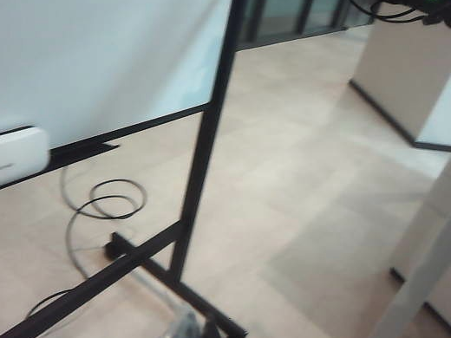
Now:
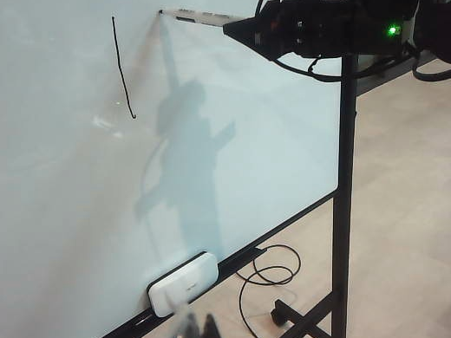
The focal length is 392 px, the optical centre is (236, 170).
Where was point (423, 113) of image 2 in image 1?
[281, 83]
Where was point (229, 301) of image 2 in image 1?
[54, 232]
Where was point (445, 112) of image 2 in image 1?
[299, 86]
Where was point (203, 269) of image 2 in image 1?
[27, 146]
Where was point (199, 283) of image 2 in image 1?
[17, 165]
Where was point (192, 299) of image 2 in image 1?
[2, 184]
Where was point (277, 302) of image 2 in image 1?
[113, 234]
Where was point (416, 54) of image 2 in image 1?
moved
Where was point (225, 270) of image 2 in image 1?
[60, 160]
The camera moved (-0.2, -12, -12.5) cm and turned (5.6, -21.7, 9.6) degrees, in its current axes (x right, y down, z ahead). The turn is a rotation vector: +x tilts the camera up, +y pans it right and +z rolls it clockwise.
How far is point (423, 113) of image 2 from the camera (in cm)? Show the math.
Same point in image 1: (281, 83)
Lens distortion: small
With the camera's turn undone = (281, 83) rotated by (-5.6, 21.7, -9.6) degrees = (429, 95)
Shift in y = 95 − 113 = -18 px
Pixels from centre = 95 − 170 = -75 px
Depth = (focal length × move down − pixels from centre × move ahead) / shift = (392 × (-12) − (-75) × (-12.5)) / (-18) = (-4704 − 937.5) / (-18) = -5641.5 / (-18) = 313.4 cm
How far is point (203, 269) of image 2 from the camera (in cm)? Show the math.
Same point in image 1: (27, 146)
Lens distortion: small
With the camera's turn undone = (27, 146) rotated by (-5.6, 21.7, -9.6) degrees = (194, 205)
Shift in y = 205 − 269 = -64 px
Pixels from centre = 205 − 170 = 35 px
Depth = (focal length × move down − pixels from centre × move ahead) / shift = (392 × (-12) − 35 × (-12.5)) / (-64) = (-4704 − (-437.5)) / (-64) = -4266.5 / (-64) = 66.7 cm
